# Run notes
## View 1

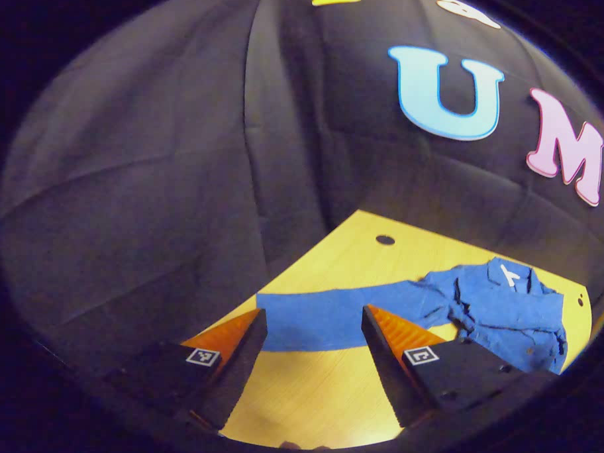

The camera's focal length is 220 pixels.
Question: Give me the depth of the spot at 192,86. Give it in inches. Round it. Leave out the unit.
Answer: 17

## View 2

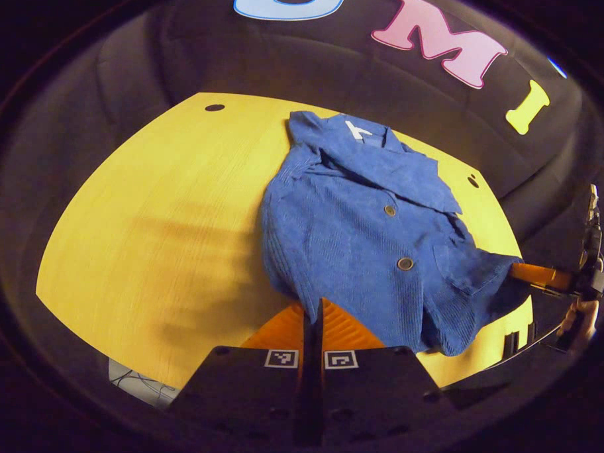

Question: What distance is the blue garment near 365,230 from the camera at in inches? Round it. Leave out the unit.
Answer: 12

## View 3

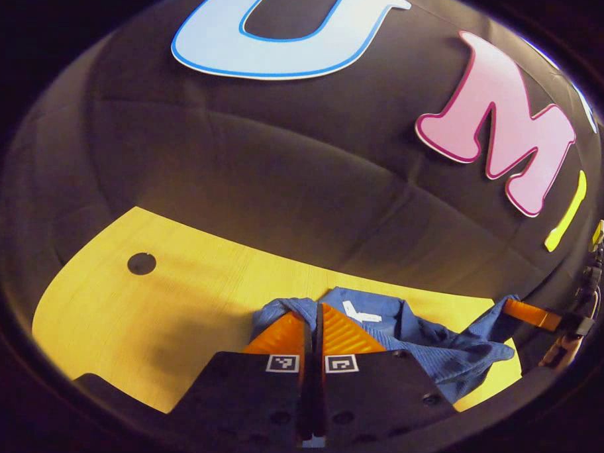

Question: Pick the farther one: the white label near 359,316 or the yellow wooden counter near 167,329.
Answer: white label

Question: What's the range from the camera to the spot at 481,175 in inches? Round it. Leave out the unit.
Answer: 10

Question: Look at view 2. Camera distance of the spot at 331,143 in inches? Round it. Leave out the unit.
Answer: 15

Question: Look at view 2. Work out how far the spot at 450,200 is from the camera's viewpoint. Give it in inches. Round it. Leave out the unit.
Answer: 15

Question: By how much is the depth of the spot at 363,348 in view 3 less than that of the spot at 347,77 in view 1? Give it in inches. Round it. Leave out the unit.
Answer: 14

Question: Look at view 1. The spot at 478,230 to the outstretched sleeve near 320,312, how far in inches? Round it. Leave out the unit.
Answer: 22

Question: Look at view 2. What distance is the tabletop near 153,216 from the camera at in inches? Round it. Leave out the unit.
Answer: 10

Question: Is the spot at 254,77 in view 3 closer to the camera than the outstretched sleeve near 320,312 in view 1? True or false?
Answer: true

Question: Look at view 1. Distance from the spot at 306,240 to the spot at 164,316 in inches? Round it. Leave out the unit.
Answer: 26

